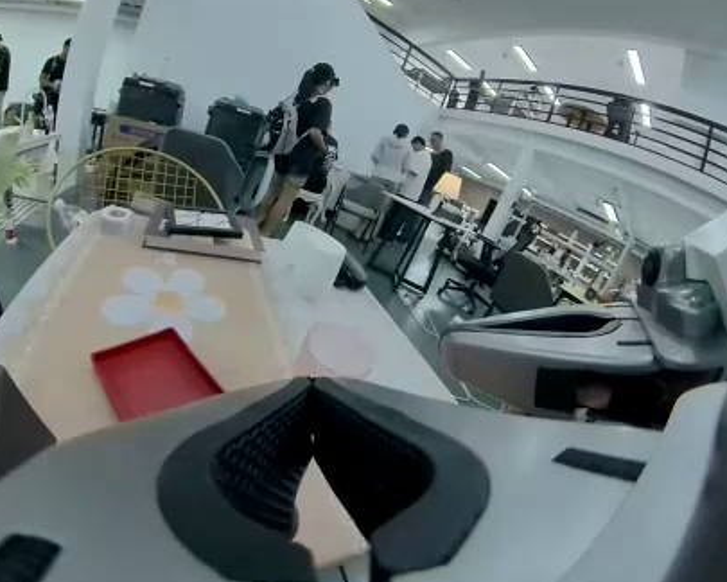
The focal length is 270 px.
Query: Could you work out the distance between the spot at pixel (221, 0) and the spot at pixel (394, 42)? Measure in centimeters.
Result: 349.1 centimeters
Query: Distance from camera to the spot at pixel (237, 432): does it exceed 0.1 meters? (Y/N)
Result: N
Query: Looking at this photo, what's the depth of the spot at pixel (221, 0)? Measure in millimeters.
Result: 1507 millimeters
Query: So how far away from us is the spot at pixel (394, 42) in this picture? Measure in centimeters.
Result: 380.2 centimeters
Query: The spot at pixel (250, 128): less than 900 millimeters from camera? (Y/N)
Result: N
